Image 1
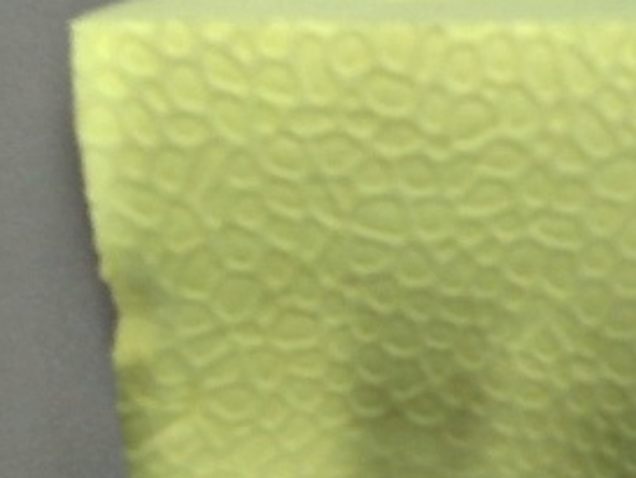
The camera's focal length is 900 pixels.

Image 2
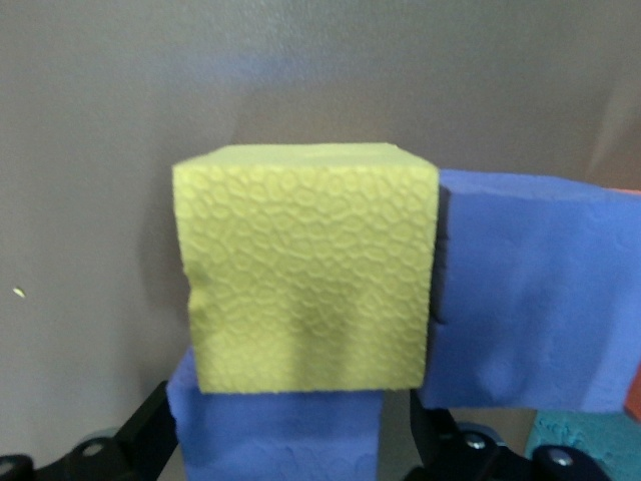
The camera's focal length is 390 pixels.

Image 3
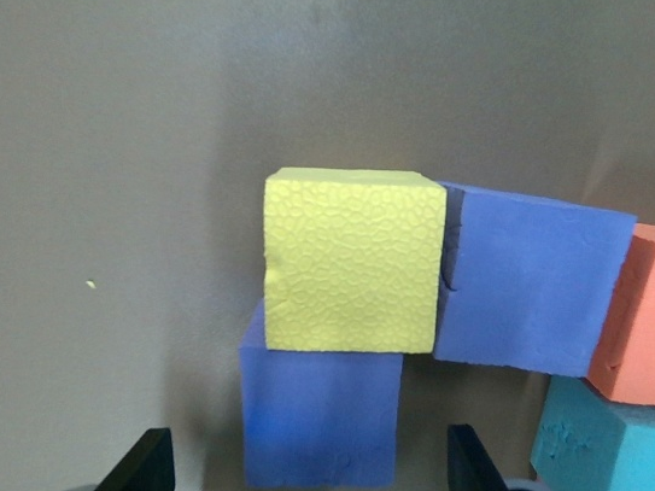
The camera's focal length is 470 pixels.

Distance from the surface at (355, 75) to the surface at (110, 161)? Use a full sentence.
The distance of the surface at (110, 161) from the surface at (355, 75) is about 11.3 cm.
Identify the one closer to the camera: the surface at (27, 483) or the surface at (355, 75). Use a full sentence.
Depth-wise, of the surface at (27, 483) and the surface at (355, 75), the nearer is the surface at (355, 75).
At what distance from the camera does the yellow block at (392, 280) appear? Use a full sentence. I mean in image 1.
The distance between the lens and the yellow block at (392, 280) is 8.7 cm.
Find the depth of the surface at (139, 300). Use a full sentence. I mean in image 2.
The surface at (139, 300) has a depth from the camera of 15.9 cm.
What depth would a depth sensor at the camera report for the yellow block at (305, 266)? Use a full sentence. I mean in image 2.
The picture puts the yellow block at (305, 266) at a depth of 8.9 cm.
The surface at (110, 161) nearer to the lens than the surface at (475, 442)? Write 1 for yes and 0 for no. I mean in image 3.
0
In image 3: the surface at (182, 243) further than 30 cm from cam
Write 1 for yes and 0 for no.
0
